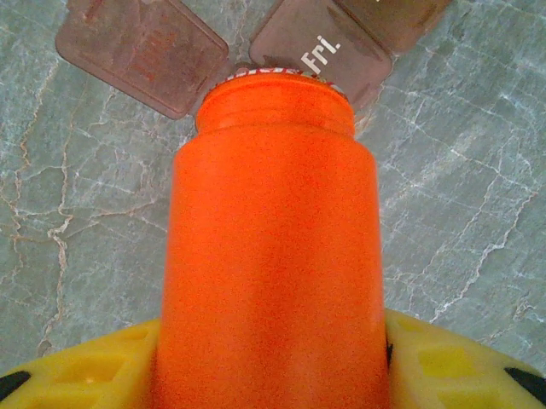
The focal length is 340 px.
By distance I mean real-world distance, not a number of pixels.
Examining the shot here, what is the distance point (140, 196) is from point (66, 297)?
60 mm

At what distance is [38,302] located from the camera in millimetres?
148

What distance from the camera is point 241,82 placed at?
7.5 cm

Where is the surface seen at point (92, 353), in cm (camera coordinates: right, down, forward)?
(-3.7, 3.1, 6.9)

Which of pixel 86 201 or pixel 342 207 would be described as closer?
pixel 342 207

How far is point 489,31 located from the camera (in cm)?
12.1

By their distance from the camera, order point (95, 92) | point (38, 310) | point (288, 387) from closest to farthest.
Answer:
point (288, 387)
point (95, 92)
point (38, 310)

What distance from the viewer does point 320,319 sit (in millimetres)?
65

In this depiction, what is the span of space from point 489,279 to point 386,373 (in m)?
0.11

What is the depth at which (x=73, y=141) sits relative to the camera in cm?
12.7

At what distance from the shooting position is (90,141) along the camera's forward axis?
5.00 inches

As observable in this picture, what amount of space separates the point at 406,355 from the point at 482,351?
16 mm

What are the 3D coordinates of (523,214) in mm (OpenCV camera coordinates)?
(111, 4, 144)

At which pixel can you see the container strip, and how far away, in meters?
(319, 50), 0.104 meters

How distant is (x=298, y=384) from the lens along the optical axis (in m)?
0.06

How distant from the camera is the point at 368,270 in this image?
0.07 meters

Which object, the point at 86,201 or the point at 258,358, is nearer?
the point at 258,358

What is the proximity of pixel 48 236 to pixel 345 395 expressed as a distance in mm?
132
